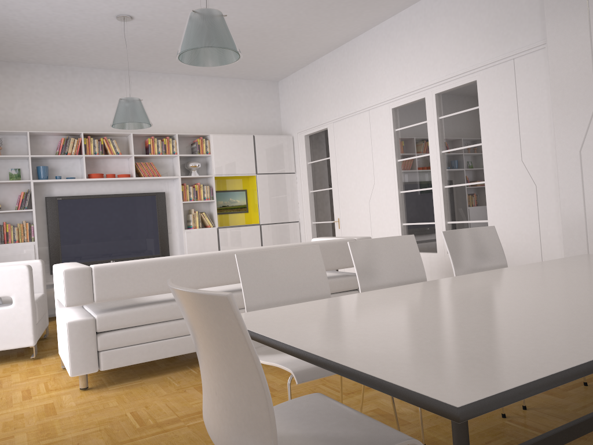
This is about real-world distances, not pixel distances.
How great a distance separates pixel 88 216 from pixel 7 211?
102 cm

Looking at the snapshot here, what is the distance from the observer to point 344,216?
7.61m

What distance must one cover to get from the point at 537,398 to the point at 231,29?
5.40 meters

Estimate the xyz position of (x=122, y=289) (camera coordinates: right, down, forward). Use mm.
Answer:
(-1226, 547, 3618)

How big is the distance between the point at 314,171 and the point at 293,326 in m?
7.18

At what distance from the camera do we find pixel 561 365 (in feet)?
3.59

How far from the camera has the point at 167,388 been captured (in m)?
3.44

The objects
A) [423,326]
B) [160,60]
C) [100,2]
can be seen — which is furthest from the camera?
[160,60]

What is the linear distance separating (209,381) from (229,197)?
23.4 feet

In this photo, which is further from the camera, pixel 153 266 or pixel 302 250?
pixel 153 266

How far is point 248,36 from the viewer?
6.76 m

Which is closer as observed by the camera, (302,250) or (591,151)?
(302,250)

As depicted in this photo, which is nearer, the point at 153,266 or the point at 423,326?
the point at 423,326

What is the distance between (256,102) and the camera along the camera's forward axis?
8.89m

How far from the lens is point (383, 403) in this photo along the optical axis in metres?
2.88

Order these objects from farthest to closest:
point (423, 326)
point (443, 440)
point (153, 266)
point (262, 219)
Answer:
point (262, 219) → point (153, 266) → point (443, 440) → point (423, 326)

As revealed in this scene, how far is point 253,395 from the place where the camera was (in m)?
1.18

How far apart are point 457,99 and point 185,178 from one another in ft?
14.2

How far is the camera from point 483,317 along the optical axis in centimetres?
161

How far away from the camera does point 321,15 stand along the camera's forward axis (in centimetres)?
625

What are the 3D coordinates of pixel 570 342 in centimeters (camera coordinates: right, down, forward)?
(67, 32, 126)

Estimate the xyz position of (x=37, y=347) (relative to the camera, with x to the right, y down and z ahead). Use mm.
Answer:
(-2518, 1326, 5001)

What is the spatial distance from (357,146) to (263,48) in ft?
6.31
